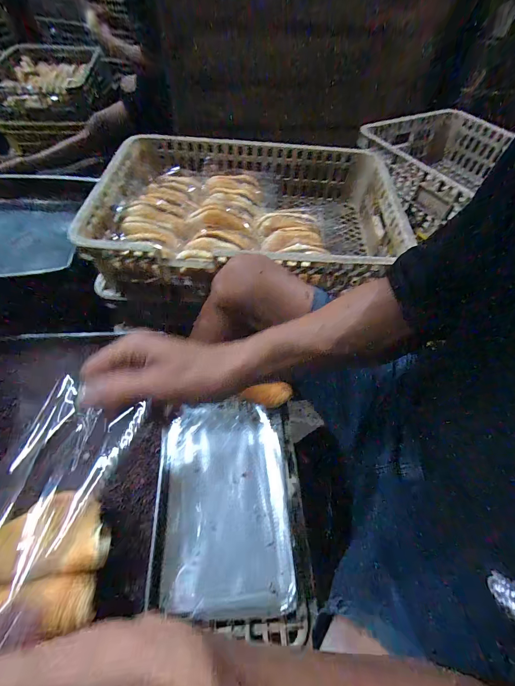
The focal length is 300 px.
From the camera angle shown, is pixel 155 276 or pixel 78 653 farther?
pixel 155 276

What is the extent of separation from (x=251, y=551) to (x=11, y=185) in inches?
43.22

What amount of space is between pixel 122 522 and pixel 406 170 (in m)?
0.908

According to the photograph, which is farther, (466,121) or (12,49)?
(12,49)

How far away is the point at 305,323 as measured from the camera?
0.987 feet

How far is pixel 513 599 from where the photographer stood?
18.5 centimetres

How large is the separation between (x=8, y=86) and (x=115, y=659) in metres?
1.939

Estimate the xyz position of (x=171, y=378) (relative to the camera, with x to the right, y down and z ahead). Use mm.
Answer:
(-65, 27, 226)

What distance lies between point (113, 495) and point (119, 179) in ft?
2.089

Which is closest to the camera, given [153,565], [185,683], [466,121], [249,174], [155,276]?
[185,683]

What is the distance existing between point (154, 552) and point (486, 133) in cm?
127.4

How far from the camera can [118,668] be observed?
13.8cm

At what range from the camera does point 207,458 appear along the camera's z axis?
448 mm

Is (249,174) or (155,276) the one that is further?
(249,174)

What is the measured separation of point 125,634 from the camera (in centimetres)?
15.1

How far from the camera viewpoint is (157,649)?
148 millimetres

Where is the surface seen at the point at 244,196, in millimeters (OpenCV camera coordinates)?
(-32, -350, 721)

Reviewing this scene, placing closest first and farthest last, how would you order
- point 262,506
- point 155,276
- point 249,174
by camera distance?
point 262,506 < point 155,276 < point 249,174

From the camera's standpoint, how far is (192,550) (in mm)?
386

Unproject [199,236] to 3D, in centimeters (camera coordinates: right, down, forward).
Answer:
(-10.9, -20.0, 56.7)

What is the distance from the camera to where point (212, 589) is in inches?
14.31

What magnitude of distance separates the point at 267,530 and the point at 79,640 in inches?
11.62

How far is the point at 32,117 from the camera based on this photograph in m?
1.396
